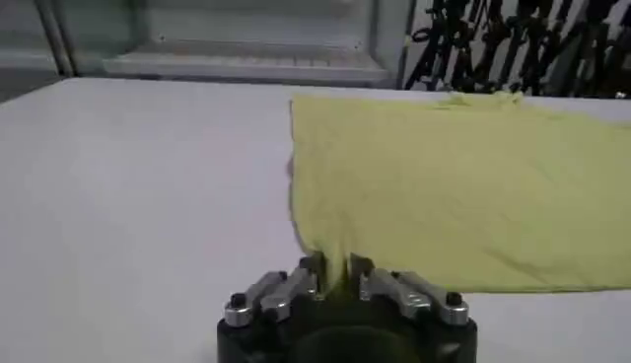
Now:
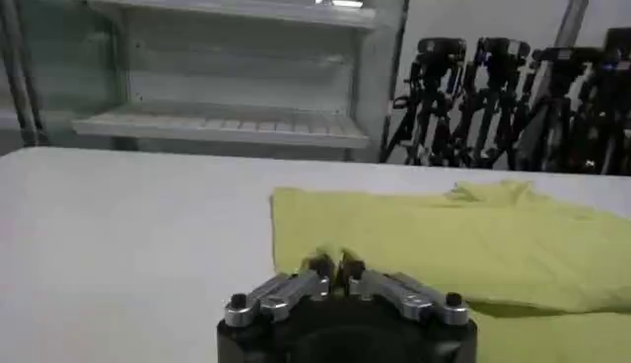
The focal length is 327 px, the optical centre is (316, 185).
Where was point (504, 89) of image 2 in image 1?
[534, 16]
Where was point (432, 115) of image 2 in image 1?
[453, 47]
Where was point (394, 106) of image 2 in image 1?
[415, 39]
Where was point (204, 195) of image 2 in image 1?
[228, 115]
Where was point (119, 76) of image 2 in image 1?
[139, 15]
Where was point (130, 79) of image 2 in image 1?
[151, 18]
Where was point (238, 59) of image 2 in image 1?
out of view
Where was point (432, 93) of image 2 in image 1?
[453, 24]
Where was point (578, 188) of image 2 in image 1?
[587, 111]
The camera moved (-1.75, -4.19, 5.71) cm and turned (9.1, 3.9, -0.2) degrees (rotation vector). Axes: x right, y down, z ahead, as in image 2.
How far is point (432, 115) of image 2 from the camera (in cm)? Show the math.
Same point in image 1: (453, 47)
Lens distortion: small
Corrected for the turn = (453, 47) rotated by (-9.1, -3.9, 0.2) degrees = (422, 108)
Parallax in x = 422 - 432 = -10 px
Pixels from centre = 422 - 316 = 106 px
Depth = (focal length * move right - pixels from centre * move ahead) / parallax = (327 * (-1.75) - 106 * 5.71) / (-10) = (-572.25 - 605.26) / (-10) = -1177.51 / (-10) = 117.8 cm
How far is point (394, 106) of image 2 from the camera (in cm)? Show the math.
Same point in image 1: (415, 39)
Lens distortion: small
Corrected for the turn = (415, 39) rotated by (-9.1, -3.9, 0.2) degrees = (387, 100)
Parallax in x = 387 - 394 = -7 px, too small to triangulate
Depth by eye ~ 135.5 cm
